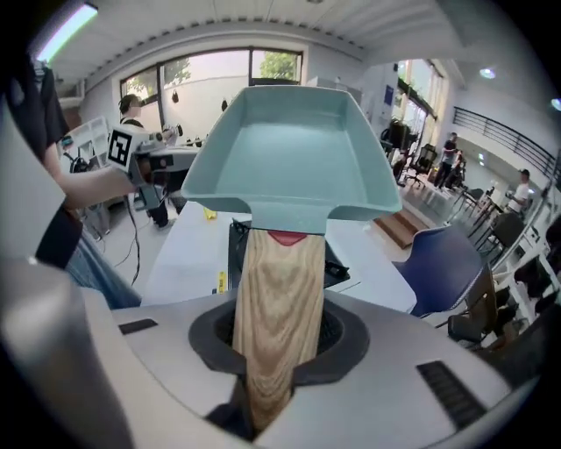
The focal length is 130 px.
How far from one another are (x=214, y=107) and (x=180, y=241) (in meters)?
2.870

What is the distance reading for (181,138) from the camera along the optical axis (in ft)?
6.868

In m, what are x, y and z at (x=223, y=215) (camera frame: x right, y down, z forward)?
(-0.224, -0.026, 0.492)

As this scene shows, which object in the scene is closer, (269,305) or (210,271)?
(269,305)

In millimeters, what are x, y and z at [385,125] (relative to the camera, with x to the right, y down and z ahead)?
(2520, -2344, 2339)

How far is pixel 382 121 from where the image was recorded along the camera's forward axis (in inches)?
89.17

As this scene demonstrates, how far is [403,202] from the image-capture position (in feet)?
5.966

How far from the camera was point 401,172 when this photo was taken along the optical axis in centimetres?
286.1

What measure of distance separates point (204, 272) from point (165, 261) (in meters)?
0.150

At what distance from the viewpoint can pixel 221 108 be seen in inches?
76.89

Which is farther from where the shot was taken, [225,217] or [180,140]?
[180,140]

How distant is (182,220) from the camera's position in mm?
463

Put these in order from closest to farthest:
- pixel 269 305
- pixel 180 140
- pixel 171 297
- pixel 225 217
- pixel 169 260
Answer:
pixel 269 305 < pixel 171 297 < pixel 169 260 < pixel 225 217 < pixel 180 140

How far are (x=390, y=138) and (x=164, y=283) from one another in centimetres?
430.5

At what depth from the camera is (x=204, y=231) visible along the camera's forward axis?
0.419m

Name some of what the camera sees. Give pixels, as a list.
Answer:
- pan (294, 150)
- stove (233, 255)

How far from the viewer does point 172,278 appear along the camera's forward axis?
0.280 m

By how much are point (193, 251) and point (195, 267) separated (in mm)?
63
